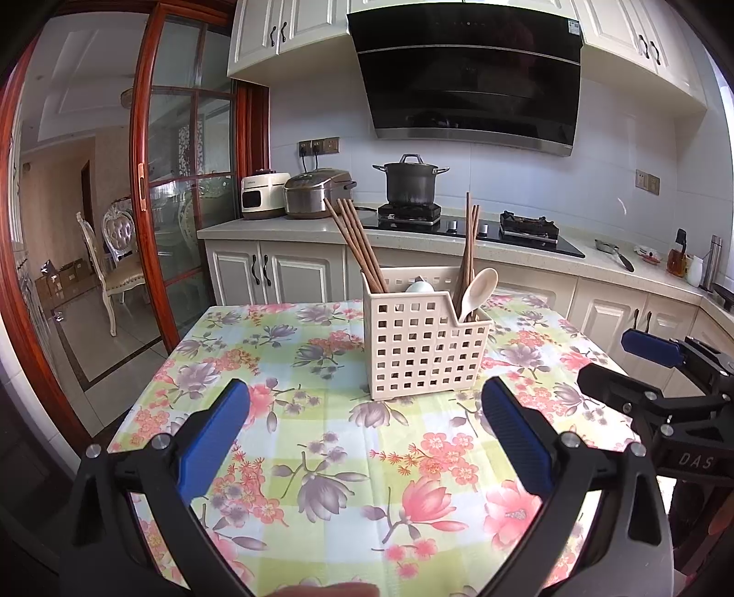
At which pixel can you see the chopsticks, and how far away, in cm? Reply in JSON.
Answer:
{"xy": [356, 246], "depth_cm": 34.2}

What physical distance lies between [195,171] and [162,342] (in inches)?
51.73

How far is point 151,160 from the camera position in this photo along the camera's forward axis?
0.922 meters

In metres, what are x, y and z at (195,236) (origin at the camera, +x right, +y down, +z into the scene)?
(-0.929, -0.359, 1.314)

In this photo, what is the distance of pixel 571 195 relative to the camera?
99.7cm

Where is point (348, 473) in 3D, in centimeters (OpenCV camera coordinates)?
(-1.7, 17.2, 24.7)

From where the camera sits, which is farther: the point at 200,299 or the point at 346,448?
the point at 200,299

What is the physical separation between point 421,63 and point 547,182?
764 millimetres

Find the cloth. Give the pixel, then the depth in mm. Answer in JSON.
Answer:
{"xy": [321, 440], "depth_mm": 285}

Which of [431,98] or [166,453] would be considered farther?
[431,98]

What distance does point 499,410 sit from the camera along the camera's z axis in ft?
0.310

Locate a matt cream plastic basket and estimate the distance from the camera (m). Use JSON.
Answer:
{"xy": [424, 348], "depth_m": 0.316}

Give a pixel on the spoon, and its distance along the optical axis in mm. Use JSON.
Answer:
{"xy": [477, 291], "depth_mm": 337}

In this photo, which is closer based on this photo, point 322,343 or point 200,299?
point 322,343

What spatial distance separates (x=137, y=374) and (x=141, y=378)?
0.062 metres

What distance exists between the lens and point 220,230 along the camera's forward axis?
1.097 meters

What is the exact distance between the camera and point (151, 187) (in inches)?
38.16

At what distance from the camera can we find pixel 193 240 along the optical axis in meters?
1.312

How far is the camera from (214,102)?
114.2 cm

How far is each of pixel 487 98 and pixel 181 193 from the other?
1497mm

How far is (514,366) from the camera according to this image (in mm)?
397
